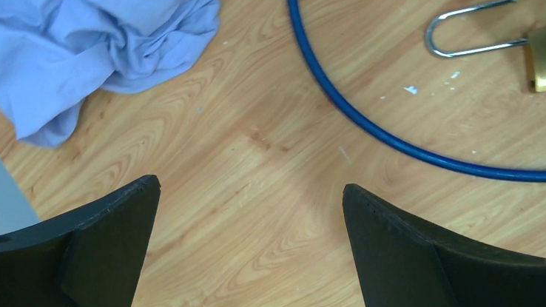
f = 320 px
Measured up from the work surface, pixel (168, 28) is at 0.027 metres.
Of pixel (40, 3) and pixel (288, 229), pixel (288, 229) is lower.
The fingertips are 0.215 metres off the work surface.
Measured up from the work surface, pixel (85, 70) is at 0.077 metres.
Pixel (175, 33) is 0.021 metres above the work surface.
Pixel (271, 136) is 0.000 metres above the work surface.
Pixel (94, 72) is 0.070 metres above the work surface.
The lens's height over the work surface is 0.358 metres.
